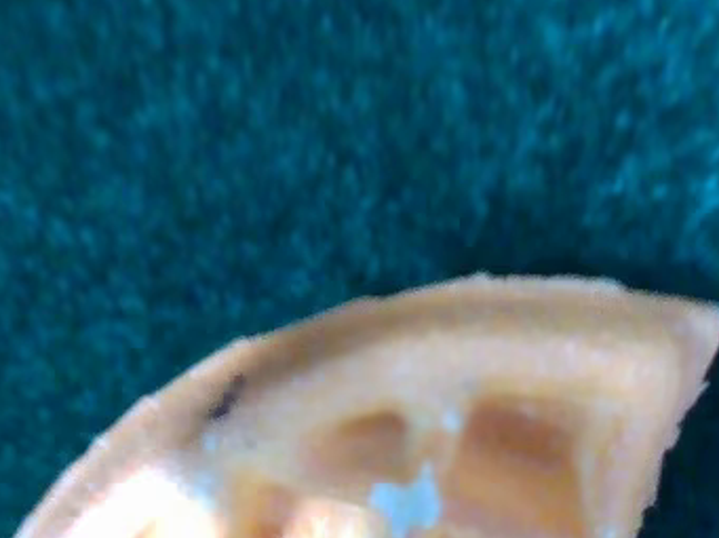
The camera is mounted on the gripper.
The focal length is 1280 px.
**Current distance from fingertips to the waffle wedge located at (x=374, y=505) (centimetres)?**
3.3 centimetres

